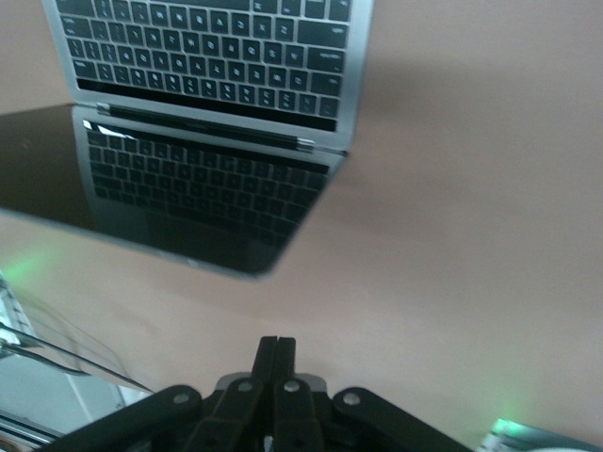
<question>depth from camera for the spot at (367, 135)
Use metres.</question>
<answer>About 0.322 metres</answer>
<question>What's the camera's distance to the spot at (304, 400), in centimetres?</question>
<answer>About 10.9 centimetres</answer>
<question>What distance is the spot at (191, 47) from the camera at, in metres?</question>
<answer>About 0.316 metres</answer>
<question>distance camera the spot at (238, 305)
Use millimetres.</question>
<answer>About 495 millimetres</answer>
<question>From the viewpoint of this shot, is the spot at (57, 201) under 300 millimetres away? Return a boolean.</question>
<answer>True</answer>
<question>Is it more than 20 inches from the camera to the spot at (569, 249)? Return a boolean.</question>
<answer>False</answer>
